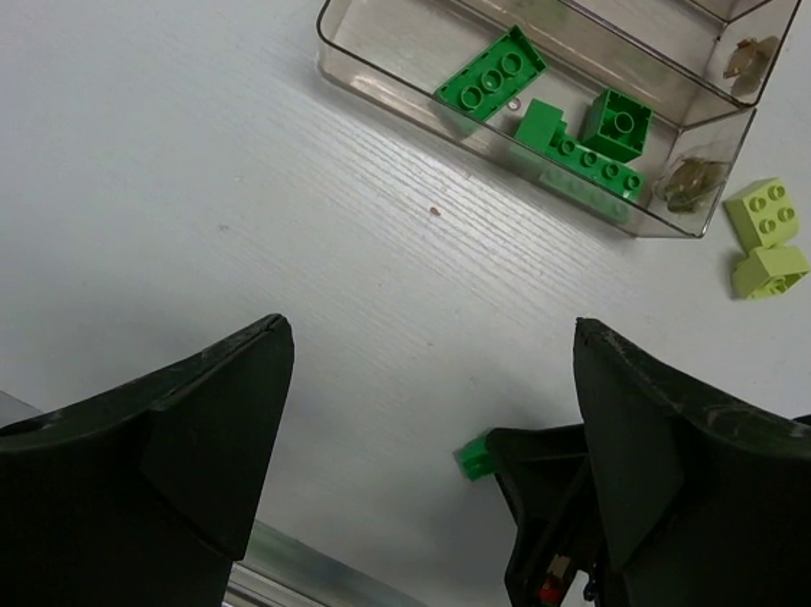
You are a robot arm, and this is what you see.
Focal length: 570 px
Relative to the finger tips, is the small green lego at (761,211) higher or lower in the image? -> Higher
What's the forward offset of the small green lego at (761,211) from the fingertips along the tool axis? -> 17.9 cm
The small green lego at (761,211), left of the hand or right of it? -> Right
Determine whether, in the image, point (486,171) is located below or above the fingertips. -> Above
